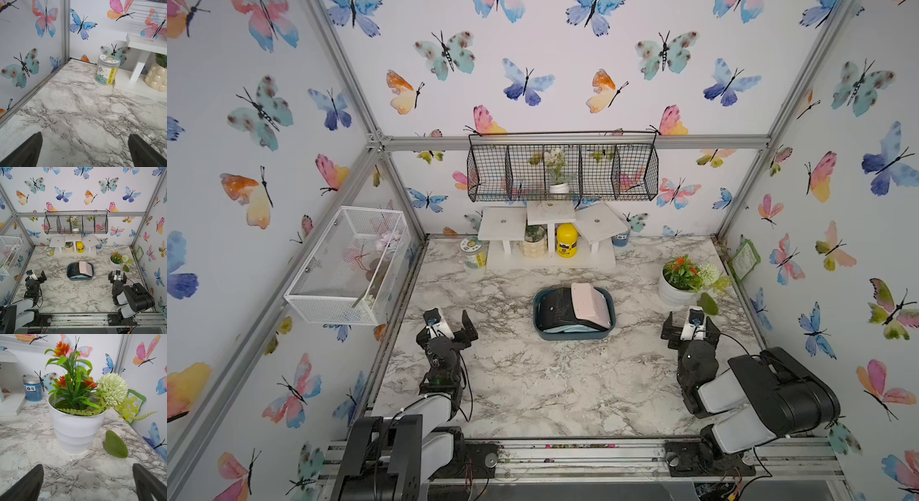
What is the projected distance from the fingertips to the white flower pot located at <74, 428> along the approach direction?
roughly 78mm
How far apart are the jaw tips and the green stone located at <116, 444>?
roughly 161mm
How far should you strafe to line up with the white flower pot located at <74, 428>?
22mm to the left
